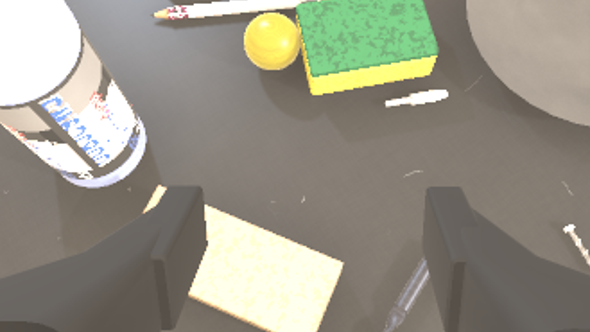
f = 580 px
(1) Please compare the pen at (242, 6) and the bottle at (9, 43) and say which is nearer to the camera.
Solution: The bottle.
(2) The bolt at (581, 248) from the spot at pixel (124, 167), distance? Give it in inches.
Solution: ~11.4 inches.
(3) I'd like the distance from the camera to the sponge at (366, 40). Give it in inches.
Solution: ~14.7 inches.
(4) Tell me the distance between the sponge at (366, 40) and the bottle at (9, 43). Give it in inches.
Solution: ~8.4 inches.
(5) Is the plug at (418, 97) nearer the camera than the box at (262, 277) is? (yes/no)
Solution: No.
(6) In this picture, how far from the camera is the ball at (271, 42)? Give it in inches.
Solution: ~14.6 inches.
